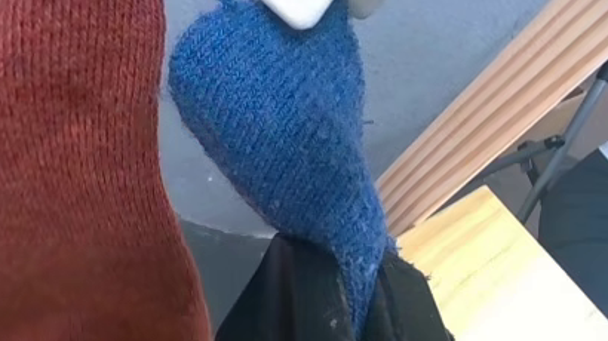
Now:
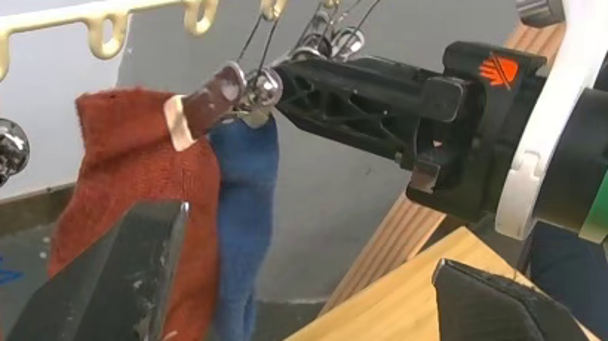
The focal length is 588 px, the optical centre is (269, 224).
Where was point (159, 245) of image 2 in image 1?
on the gripper
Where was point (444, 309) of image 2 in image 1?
on the gripper
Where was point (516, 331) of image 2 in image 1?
on the gripper
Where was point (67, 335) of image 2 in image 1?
on the gripper
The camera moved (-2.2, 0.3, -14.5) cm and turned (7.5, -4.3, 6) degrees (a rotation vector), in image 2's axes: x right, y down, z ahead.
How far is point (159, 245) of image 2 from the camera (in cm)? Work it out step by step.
Match in image 1: it moves with the camera, so can't triangulate
Depth by eye ~ 7.8 cm
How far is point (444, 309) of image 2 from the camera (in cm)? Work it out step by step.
Match in image 1: it moves with the camera, so can't triangulate
Depth by eye ~ 10.0 cm
